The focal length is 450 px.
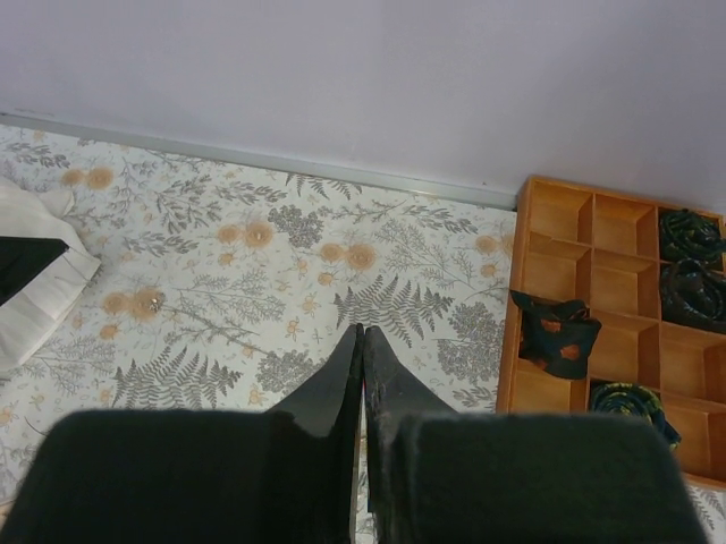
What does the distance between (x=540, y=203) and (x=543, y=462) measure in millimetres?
642

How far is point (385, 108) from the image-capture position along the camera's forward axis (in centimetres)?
54.8

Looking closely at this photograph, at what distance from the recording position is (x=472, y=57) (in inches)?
17.95

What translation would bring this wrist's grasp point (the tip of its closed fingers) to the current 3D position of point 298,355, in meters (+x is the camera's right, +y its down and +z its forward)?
(-0.085, 0.080, 0.408)

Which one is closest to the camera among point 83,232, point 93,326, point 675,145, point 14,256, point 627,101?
point 14,256

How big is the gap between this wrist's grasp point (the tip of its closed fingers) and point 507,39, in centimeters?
40.1

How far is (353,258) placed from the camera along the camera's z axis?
0.607 meters

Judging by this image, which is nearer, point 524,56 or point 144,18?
point 524,56

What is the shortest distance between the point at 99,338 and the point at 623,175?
71.4 centimetres

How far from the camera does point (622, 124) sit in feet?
1.651

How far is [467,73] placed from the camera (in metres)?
0.475

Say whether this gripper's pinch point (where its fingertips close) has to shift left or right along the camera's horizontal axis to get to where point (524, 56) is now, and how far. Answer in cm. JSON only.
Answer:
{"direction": "right", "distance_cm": 16.0}

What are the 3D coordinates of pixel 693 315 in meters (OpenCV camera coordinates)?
(0.384, 0.045, 0.517)

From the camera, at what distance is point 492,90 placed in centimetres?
49.1

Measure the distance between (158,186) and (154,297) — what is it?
173 mm

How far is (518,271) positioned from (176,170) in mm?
507

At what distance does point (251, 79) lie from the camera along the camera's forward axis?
1.778ft

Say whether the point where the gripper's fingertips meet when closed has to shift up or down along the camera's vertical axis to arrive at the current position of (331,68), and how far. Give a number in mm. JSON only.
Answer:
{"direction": "up", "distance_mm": 256}

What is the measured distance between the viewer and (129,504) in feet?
0.099

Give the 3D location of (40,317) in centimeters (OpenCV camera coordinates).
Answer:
(-41.7, 5.2, 56.0)

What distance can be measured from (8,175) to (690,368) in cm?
97.5

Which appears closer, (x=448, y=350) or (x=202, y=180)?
(x=448, y=350)

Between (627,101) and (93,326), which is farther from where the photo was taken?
(93,326)

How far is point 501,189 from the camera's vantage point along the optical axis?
66.0 cm

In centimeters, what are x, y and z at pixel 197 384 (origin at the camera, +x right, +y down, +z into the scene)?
(-20.7, 13.2, 54.2)

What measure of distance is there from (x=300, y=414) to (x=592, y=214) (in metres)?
0.602

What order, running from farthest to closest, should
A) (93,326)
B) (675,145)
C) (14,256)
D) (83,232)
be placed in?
(83,232) → (93,326) → (675,145) → (14,256)
